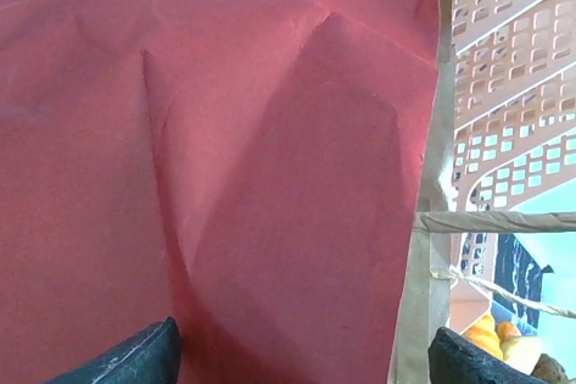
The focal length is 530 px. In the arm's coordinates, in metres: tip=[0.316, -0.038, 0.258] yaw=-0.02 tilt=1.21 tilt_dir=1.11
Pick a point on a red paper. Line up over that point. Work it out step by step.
Red paper: at (115, 144)
Going straight down, the gripper lands at: (301, 332)
Gap right in the image: about -0.028 m
Gap up in the image: about 0.062 m
Image right, in the arm's axes = (cos(yaw), sin(yaw)) = (cos(-0.02), sin(-0.02)) = (1.000, -0.020)
Image up, in the arm's axes = (-sin(yaw), cos(yaw)) = (0.020, 1.000)
Move = gap right * image right + gap up * image up = -0.028 * (1.000, -0.020) + 0.062 * (0.020, 1.000) = (-0.027, 0.063) m
New position = tip + move = (0.316, -0.038) + (-0.027, 0.063) = (0.289, 0.025) m
Distance to move = sqrt((-0.027)^2 + 0.063^2) = 0.069 m
Lined up already (within 0.02 m)? 0.069 >= 0.02, so no
